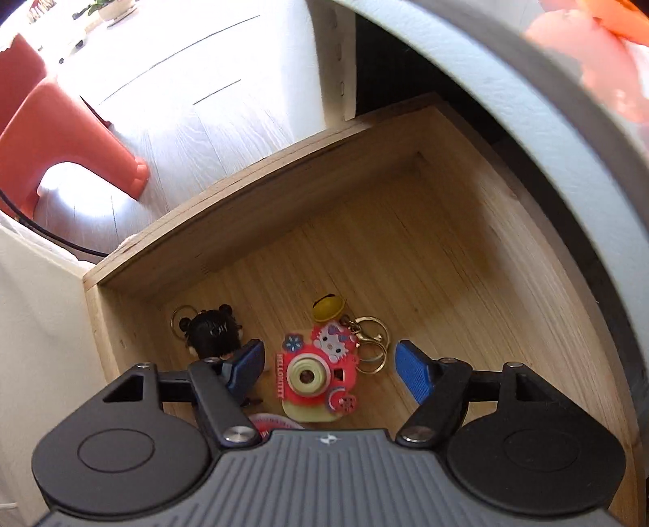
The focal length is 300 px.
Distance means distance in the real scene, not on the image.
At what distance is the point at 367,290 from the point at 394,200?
2.60 inches

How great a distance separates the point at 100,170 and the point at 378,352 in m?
0.568

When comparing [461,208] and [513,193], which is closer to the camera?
[513,193]

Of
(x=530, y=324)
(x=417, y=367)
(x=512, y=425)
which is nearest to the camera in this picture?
(x=512, y=425)

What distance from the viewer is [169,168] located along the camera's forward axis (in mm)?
525

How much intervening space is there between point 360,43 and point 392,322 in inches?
6.32

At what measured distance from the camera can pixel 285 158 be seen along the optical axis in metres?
0.155

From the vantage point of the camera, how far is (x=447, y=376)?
0.081m

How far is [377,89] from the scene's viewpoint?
5.96 inches

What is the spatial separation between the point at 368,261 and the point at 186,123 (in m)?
0.600

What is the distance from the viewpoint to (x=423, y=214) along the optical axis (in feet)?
0.645

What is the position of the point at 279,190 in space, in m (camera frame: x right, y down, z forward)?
(-0.029, -0.049, 0.169)

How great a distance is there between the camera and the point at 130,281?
5.93 inches

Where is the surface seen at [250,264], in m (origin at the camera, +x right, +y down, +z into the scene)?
(-0.052, -0.007, 0.195)

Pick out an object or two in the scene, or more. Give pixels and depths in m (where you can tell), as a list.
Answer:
- yellow bell (327, 308): 0.168 m
- black-haired figure keychain (211, 330): 0.165 m
- wooden drawer (426, 251): 0.190 m
- red toy-camera keychain (314, 371)
- red round tag (276, 424)
- orange stool (65, 138)

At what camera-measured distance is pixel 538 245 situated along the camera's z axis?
13.1 cm

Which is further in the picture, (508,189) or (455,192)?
(455,192)

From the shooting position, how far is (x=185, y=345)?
17.6cm
